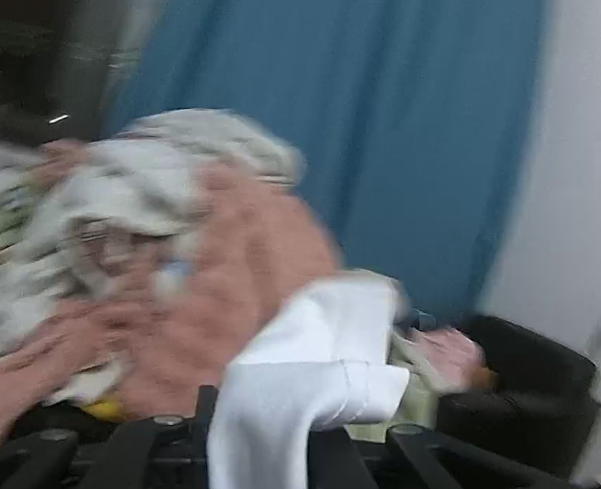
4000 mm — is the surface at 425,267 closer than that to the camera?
Yes
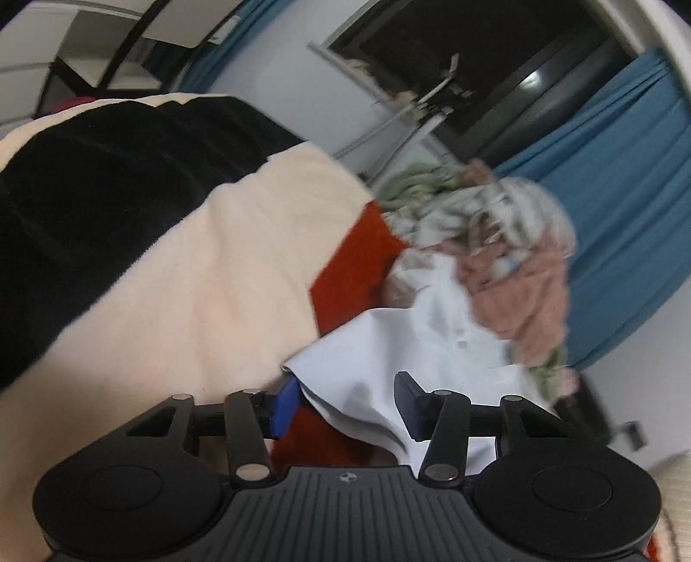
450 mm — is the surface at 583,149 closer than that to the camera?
No
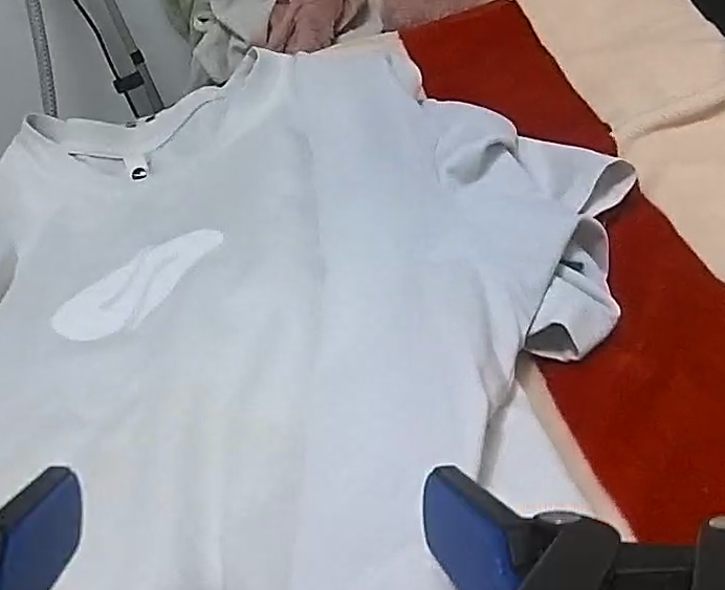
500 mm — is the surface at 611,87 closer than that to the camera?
Yes
